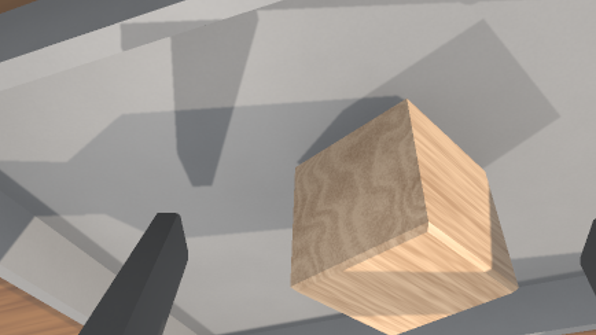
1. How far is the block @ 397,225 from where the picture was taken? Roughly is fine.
10 centimeters
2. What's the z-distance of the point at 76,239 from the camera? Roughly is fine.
17 centimeters
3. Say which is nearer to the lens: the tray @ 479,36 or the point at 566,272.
the tray @ 479,36
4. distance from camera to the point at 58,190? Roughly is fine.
15 centimeters
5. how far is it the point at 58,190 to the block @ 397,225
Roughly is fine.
10 centimeters
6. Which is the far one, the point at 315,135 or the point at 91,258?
the point at 91,258
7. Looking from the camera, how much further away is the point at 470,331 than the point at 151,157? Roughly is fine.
5 centimeters
